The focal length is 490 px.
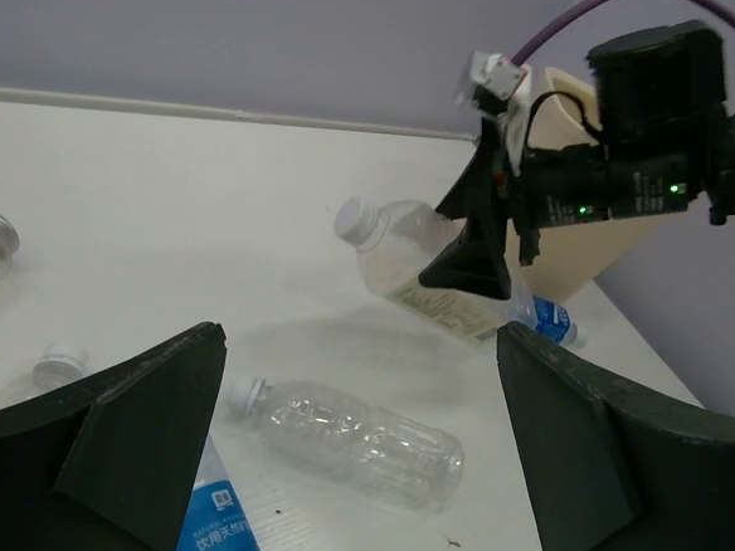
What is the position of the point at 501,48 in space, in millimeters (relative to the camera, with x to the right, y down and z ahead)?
(254, -430, 918)

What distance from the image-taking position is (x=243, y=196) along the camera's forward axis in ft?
2.065

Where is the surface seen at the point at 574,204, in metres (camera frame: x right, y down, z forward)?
(0.145, -0.050, 0.339)

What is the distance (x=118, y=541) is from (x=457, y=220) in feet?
1.259

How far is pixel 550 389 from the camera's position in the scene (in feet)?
0.341

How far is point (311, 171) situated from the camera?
0.727 metres

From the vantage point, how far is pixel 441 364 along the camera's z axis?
0.575 meters

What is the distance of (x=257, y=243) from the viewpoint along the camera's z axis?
1.918ft

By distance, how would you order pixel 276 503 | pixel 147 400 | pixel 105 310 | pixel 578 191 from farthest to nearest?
pixel 105 310 > pixel 276 503 > pixel 578 191 > pixel 147 400

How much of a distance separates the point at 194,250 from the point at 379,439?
280mm

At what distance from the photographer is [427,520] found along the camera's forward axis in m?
0.441

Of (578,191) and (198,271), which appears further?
(198,271)

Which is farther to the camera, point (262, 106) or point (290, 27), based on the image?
point (262, 106)

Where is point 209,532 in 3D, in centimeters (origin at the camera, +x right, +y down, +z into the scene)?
(-10.0, 16.3, 31.3)

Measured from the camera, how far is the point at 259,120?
30.74 inches

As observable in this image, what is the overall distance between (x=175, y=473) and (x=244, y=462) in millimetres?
321

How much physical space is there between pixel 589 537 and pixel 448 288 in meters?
0.323

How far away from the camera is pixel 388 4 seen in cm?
74.9

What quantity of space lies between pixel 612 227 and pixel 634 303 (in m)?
0.342

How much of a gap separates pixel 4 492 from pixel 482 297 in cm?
39.4

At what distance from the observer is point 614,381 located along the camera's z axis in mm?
92

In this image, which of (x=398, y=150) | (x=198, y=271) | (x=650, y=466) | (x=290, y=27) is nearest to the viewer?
(x=650, y=466)

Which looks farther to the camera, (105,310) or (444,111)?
(444,111)
